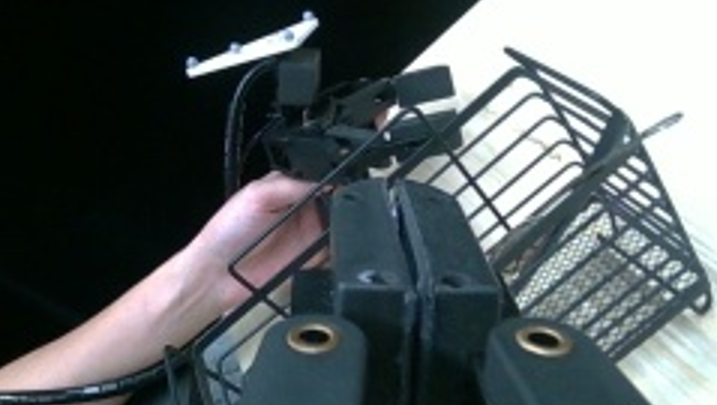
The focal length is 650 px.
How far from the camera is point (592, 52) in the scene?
45.8 cm

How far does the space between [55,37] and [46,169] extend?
0.26 metres

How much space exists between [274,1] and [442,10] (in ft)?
1.05

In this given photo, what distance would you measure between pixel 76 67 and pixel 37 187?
0.853 feet

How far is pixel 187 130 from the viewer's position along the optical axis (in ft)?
3.91

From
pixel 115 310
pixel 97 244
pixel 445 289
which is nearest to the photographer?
pixel 445 289

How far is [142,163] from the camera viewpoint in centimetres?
120.4

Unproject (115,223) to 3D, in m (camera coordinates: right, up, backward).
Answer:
(-0.486, -0.042, -1.276)

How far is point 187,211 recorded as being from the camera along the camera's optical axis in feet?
4.28

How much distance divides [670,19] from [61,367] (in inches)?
18.36

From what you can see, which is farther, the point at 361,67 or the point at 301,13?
the point at 361,67

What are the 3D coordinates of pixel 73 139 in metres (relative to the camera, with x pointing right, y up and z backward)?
(-0.509, 0.112, -1.131)

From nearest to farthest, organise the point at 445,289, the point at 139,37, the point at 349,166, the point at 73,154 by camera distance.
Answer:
the point at 445,289, the point at 349,166, the point at 139,37, the point at 73,154

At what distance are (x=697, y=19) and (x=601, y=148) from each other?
246mm

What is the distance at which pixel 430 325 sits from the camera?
0.08 m

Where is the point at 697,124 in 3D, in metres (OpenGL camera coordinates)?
(0.191, 0.044, -0.377)

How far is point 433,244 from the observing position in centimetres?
8.9

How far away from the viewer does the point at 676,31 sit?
425 millimetres

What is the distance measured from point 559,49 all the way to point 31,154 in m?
0.97

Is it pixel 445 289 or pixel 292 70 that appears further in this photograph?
pixel 292 70

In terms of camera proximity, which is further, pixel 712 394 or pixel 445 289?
pixel 712 394

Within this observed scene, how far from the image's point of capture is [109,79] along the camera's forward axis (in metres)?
1.08

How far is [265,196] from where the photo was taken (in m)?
0.41
